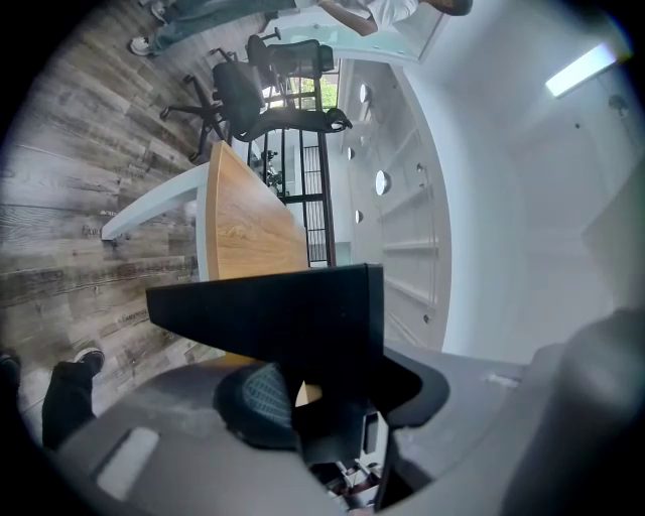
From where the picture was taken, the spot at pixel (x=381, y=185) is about 2.9 m away.
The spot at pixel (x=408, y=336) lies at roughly 4.0 m from the camera.
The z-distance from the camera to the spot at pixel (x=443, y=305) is 1.4 m.
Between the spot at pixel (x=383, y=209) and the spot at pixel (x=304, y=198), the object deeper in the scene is the spot at pixel (x=383, y=209).
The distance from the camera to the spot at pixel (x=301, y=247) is 1.0 m.
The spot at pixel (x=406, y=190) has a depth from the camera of 3.9 m.
